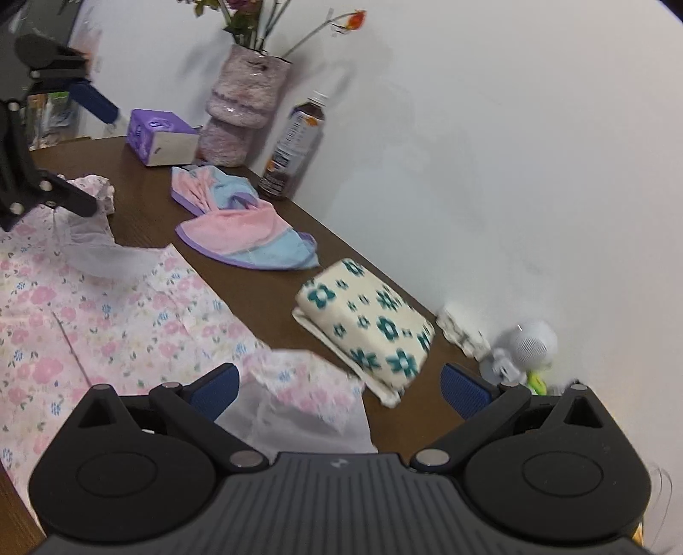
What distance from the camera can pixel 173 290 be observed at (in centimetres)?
29.7

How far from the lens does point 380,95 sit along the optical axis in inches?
18.63

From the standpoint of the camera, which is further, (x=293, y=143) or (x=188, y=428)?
(x=293, y=143)

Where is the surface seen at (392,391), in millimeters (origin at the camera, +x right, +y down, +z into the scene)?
(56, 113, 337)

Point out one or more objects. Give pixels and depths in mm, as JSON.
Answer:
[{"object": "fuzzy vase", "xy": [247, 106], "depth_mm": 494}]

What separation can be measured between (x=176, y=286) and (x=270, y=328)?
0.111 m

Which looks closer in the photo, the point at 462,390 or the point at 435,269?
the point at 462,390

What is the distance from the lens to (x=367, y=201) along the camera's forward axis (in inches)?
21.65

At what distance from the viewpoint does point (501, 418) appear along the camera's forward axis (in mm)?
68

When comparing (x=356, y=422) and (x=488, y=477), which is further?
(x=356, y=422)

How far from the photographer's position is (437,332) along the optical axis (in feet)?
1.645

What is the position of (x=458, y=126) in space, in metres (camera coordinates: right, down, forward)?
(0.185, -0.257, 0.434)

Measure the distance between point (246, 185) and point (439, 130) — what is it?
1.049ft

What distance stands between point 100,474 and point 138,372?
0.217 m

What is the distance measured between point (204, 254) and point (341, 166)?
30.7cm

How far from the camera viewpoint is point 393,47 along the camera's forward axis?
0.429m

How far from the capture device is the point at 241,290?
35.9 centimetres

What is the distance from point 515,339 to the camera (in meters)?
0.441
